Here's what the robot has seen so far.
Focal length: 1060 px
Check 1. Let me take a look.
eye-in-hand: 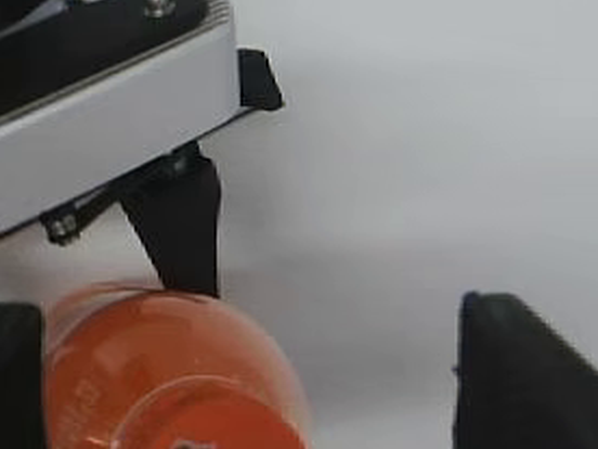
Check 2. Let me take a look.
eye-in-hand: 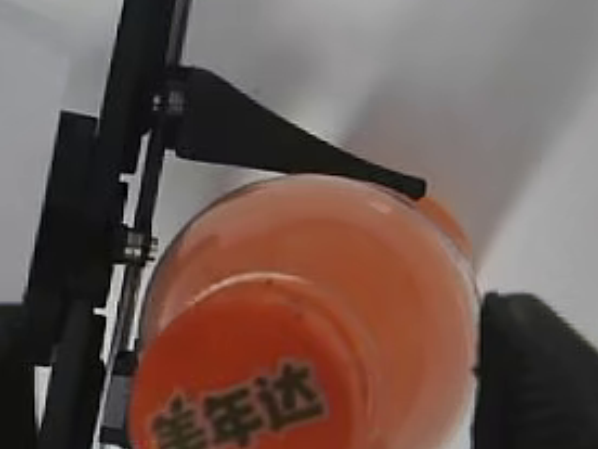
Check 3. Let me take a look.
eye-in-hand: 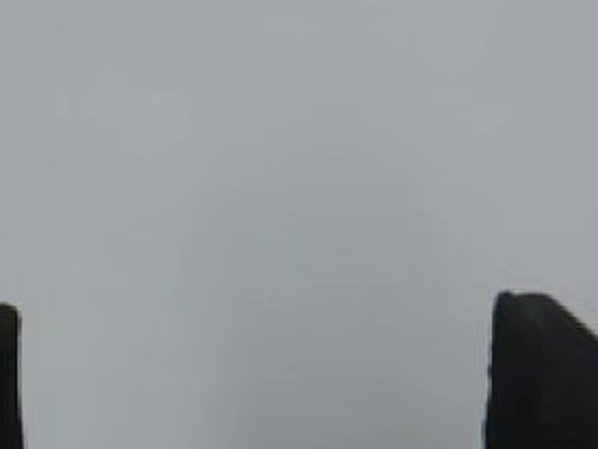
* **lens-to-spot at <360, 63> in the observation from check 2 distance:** 37 cm
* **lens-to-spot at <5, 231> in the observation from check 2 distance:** 20 cm
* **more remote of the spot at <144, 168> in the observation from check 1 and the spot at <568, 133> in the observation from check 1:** The spot at <568, 133> in the observation from check 1
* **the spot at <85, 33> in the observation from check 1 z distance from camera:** 22 cm
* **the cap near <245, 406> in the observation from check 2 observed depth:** 13 cm
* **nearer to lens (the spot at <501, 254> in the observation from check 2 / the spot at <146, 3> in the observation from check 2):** The spot at <146, 3> in the observation from check 2
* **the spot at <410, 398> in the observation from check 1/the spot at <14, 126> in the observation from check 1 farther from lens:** The spot at <410, 398> in the observation from check 1
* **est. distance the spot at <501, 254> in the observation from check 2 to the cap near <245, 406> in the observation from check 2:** 24 cm
